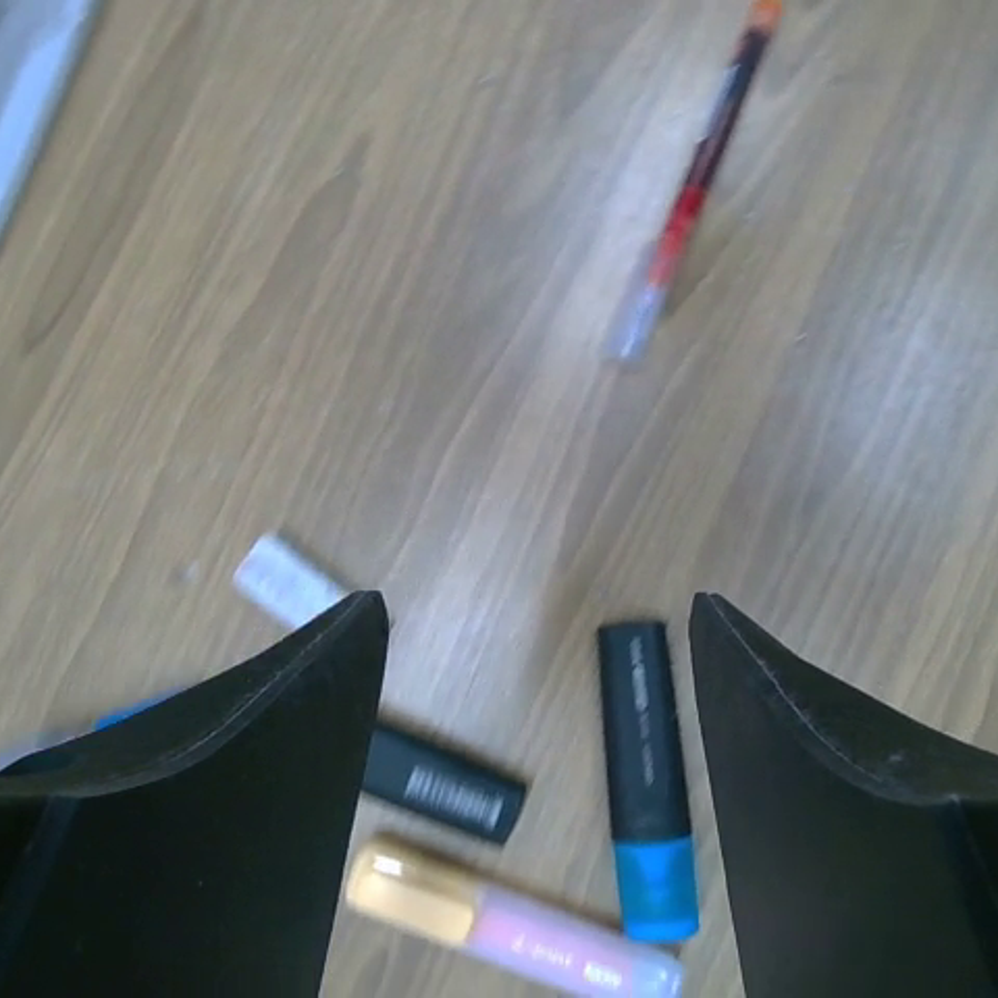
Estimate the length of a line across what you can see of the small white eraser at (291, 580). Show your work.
Physical span: about 2.3 cm
Endpoints: (266, 613), (307, 560)
Span in the image = sqrt((307 - 266)^2 + (613 - 560)^2) = 67 px
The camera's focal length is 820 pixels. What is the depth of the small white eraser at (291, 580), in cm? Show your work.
Distance = focal length * physical span / span in the image = 820 * 2.3 / 67 = 28.1 cm
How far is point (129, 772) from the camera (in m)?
0.072
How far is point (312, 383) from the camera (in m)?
0.297
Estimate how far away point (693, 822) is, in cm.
28.4
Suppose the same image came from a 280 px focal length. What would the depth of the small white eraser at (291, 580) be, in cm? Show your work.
Distance = focal length * physical span / span in the image = 280 * 2.3 / 67 = 9.6 cm
